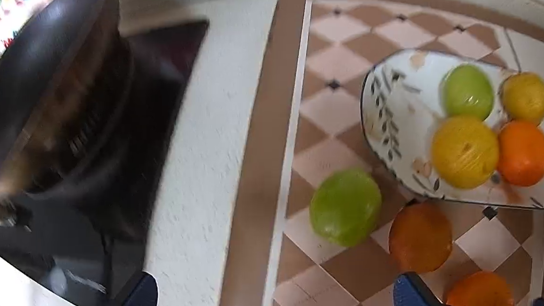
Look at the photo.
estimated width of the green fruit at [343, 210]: 2 inches
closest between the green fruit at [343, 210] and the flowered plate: The green fruit
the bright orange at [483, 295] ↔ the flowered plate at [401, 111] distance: 7 inches
